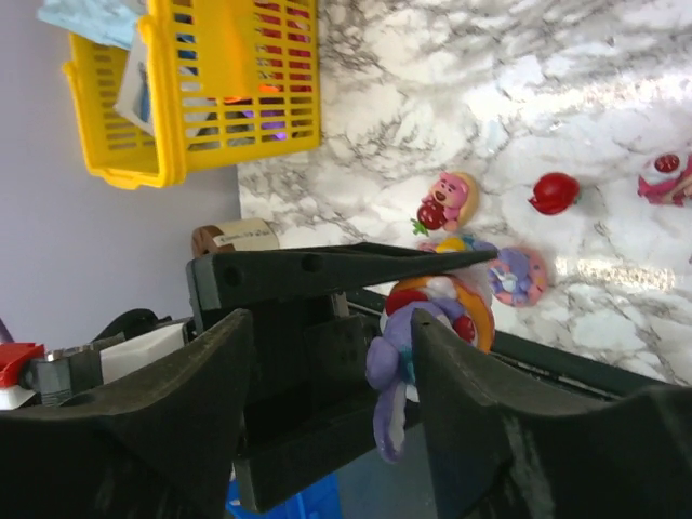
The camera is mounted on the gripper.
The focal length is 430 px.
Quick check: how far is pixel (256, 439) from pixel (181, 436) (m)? 0.09 m
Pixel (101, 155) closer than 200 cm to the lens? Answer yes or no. yes
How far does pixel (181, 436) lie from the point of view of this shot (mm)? 82 mm
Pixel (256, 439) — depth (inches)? 7 in
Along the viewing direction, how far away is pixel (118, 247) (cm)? 71 cm
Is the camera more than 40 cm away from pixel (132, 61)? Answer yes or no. yes
